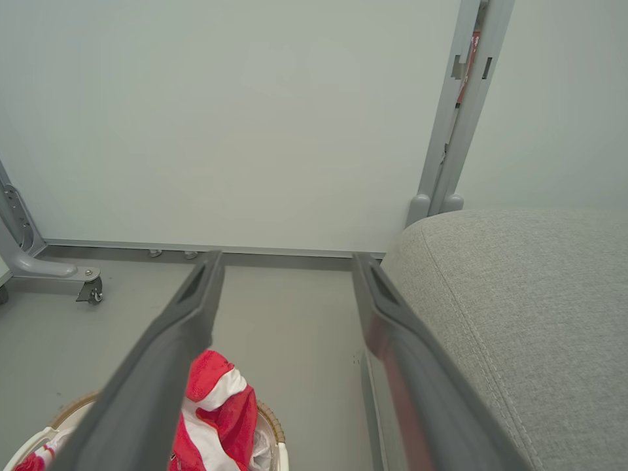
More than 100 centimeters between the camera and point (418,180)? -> nope
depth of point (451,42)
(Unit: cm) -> 61.3 centimeters
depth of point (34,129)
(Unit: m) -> 0.661 meters
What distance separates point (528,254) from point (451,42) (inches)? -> 17.4 inches
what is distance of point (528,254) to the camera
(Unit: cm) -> 35.7 centimeters
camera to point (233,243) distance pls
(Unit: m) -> 0.808 meters
